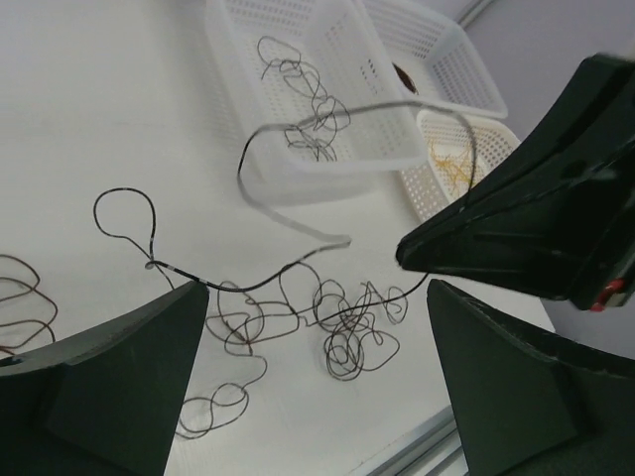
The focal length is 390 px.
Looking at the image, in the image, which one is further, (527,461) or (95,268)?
(95,268)

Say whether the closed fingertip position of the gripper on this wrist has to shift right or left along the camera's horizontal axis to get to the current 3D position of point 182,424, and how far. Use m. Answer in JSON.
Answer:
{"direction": "left", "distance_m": 0.123}

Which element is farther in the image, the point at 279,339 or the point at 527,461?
the point at 279,339

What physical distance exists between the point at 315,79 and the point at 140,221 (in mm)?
395

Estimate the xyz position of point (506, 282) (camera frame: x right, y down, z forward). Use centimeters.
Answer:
(9.1, 1.9, 18.9)

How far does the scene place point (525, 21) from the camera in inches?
31.28

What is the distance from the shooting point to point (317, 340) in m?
0.462

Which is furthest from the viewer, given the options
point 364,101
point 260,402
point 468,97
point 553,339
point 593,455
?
point 468,97

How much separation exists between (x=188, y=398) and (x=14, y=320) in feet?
0.518

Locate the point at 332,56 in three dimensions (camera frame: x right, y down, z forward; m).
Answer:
(0.022, -0.317, 0.653)

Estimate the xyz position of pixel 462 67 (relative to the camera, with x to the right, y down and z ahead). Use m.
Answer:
(0.322, -0.396, 0.868)

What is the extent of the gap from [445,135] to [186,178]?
51.8cm

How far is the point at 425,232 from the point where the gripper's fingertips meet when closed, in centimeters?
6.6

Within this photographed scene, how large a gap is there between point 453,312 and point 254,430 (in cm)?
32.6

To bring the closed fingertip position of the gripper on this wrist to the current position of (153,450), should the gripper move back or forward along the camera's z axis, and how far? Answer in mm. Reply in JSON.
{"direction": "back", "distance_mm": 46}

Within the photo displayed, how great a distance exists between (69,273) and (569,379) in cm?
39.3

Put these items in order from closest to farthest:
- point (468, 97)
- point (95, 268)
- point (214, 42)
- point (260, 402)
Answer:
point (95, 268)
point (260, 402)
point (214, 42)
point (468, 97)

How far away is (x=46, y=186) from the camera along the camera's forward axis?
0.370m

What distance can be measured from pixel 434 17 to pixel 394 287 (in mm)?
623

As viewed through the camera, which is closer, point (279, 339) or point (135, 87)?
point (279, 339)

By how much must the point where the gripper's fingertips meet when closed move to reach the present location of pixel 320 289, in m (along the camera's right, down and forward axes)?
(0.003, 0.040, 0.346)

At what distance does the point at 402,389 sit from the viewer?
499 millimetres

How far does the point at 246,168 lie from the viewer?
50.8 cm

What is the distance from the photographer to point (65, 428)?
0.224 feet

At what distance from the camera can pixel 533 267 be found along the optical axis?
0.619ft

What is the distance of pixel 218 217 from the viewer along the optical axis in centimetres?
45.7

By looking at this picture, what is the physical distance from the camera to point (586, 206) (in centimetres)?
16.9
